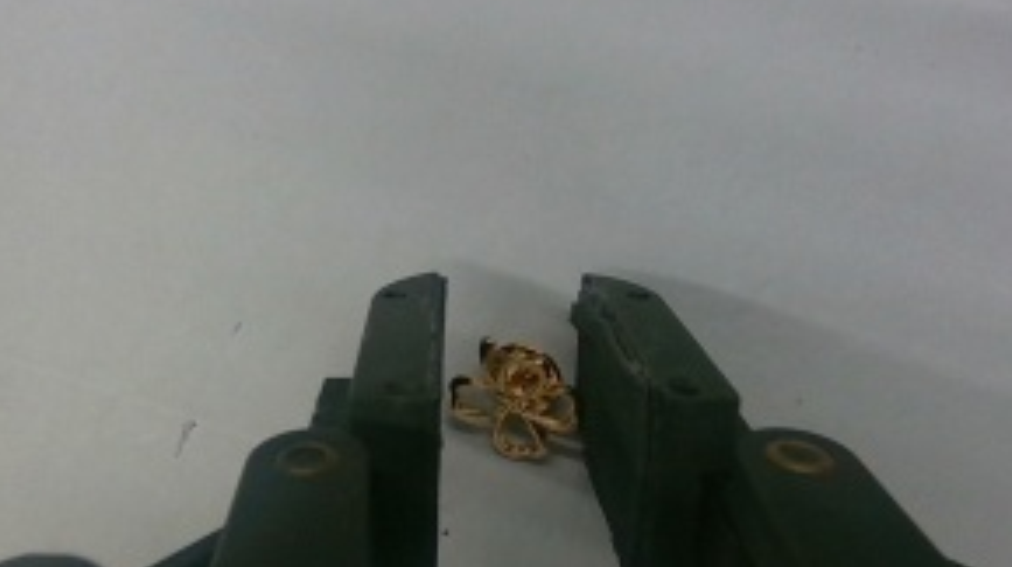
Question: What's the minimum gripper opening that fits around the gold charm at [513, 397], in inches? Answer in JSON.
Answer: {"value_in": 0.7}

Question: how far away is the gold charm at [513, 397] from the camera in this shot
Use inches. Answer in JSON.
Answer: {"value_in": 4.3}

